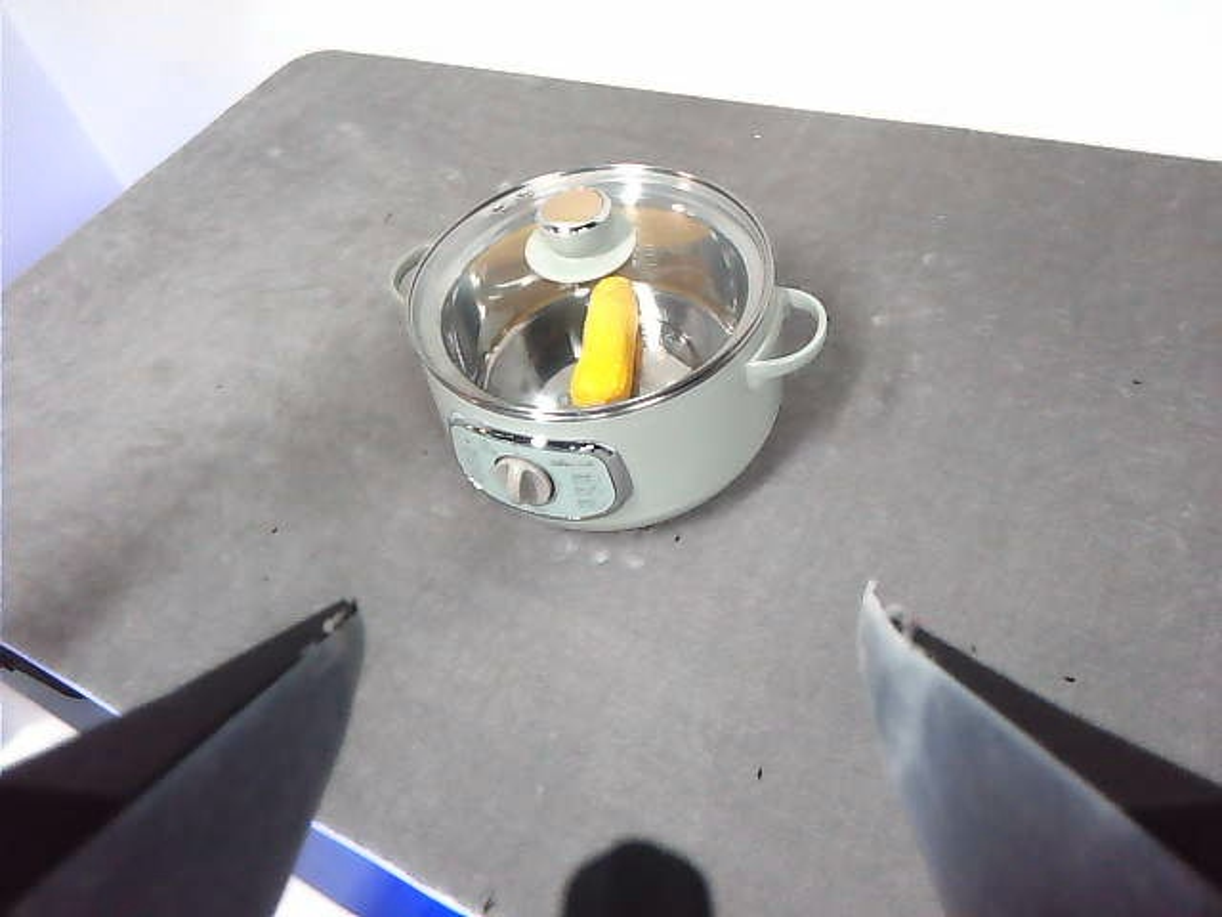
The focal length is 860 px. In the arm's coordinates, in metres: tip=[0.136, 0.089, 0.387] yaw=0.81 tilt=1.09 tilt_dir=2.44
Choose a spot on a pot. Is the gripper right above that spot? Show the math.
Pot: at (661, 459)
Where the gripper would land: below the picture
Error right in the picture ≈ -0.010 m
Error up in the picture ≈ 0.271 m
Picture right, in the arm's axes = (cos(yaw), sin(yaw)) = (cos(0.81), sin(0.81)) = (0.689, 0.724)
Picture up, in the arm's axes = (-sin(yaw), cos(yaw)) = (-0.724, 0.689)
Move = error right * picture right + error up * picture up = -0.010 * (0.689, 0.724) + 0.271 * (-0.724, 0.689) = (-0.203, 0.179) m
Goal = tip + move = (0.136, 0.089) + (-0.203, 0.179) = (-0.067, 0.268) m
Length of the move = sqrt((-0.203)^2 + 0.179^2) = 0.271 m
Lined up (within 0.02 m)? 0.271 >= 0.02, so no
